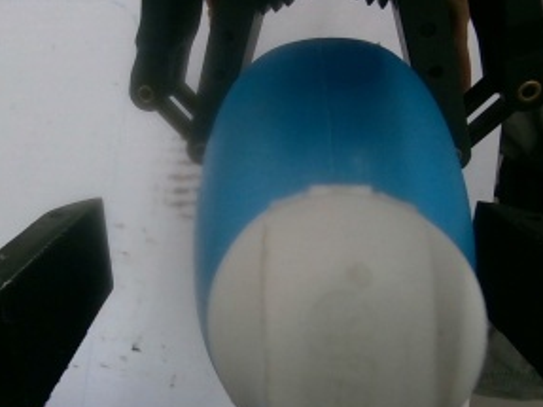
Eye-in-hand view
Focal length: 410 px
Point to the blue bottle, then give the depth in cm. (326, 127), 7 cm
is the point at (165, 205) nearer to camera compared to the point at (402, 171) No
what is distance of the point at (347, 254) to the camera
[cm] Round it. Roughly 5 cm
